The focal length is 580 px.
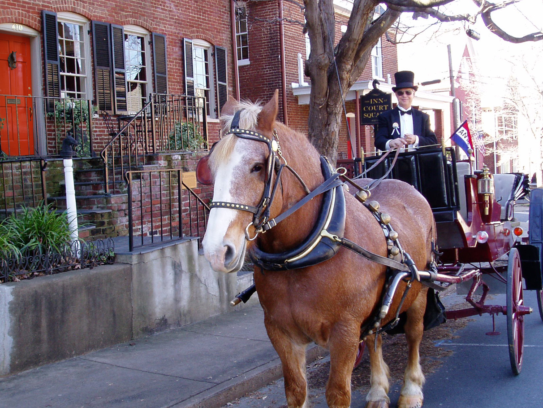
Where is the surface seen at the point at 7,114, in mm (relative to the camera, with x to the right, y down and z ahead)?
(-4480, -1519, 9775)

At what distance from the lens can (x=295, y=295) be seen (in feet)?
11.1

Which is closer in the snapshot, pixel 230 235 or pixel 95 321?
pixel 230 235

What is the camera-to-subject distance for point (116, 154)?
1092 cm

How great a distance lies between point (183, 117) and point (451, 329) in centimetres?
807

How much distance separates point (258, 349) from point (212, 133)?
30.8 ft

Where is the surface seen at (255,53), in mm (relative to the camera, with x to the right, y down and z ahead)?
(-557, -5072, 19724)

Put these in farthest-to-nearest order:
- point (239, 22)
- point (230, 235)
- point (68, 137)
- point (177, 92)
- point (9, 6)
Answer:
point (239, 22), point (177, 92), point (9, 6), point (68, 137), point (230, 235)

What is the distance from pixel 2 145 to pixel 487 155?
104ft

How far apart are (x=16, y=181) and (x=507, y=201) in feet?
22.8

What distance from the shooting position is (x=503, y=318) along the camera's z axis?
7371 millimetres

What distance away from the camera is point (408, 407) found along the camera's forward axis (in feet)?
14.9

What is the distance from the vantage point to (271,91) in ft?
64.1

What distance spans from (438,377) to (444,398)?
52cm

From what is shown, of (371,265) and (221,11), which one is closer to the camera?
(371,265)

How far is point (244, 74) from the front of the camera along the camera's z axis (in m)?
19.9

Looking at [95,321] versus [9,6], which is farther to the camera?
[9,6]

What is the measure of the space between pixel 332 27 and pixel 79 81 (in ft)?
18.3

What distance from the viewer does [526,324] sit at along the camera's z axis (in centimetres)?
690

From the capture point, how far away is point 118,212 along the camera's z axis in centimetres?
816

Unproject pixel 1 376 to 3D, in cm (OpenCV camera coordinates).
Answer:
(-246, 157, 521)

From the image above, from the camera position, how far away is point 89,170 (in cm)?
924

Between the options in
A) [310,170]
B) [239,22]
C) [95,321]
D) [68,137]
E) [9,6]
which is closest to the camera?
[310,170]
